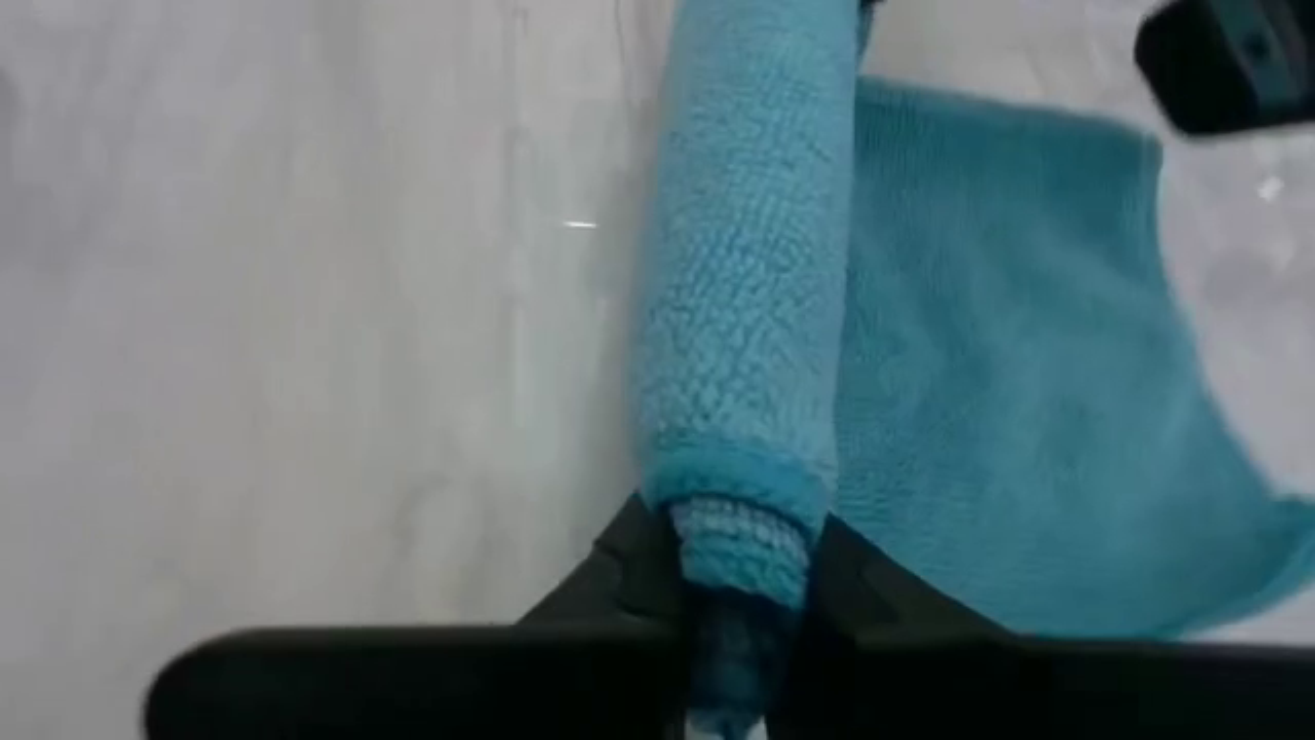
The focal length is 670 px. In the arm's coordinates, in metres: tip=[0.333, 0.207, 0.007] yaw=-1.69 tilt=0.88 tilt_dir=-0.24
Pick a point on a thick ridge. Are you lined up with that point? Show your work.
Thick ridge: at (750, 268)
Going straight down, the gripper lands at: (726, 485)
Error right in the image ≈ -0.004 m
Error up in the image ≈ 0.018 m
Image right, in the arm's axes = (cos(yaw), sin(yaw)) = (cos(-1.69), sin(-1.69)) = (-0.119, -0.993)
Image up, in the arm's axes = (-sin(yaw), cos(yaw)) = (0.993, -0.119)
Move = error right * image right + error up * image up = -0.004 * (-0.119, -0.993) + 0.018 * (0.993, -0.119) = (0.018, 0.002) m
New position = tip + move = (0.333, 0.207) + (0.018, 0.002) = (0.351, 0.209) m
Distance to move = sqrt(0.018^2 + 0.002^2) = 0.018 m
Lined up (within 0.02 m)? 0.018 < 0.02, so yes
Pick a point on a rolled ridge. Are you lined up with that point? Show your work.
Rolled ridge: at (734, 539)
Going straight down, the gripper lands at: (726, 485)
Error right in the image ≈ -0.008 m
Error up in the image ≈ -0.018 m
Image right, in the arm's axes = (cos(yaw), sin(yaw)) = (cos(-1.69), sin(-1.69)) = (-0.119, -0.993)
Image up, in the arm's axes = (-sin(yaw), cos(yaw)) = (0.993, -0.119)
Move = error right * image right + error up * image up = -0.008 * (-0.119, -0.993) + (-0.018) * (0.993, -0.119) = (-0.017, 0.010) m
New position = tip + move = (0.333, 0.207) + (-0.017, 0.010) = (0.316, 0.217) m
Distance to move = sqrt((-0.017)^2 + 0.010^2) = 0.01972 m
Lined up (within 0.02 m)? 0.01972 < 0.02, so yes
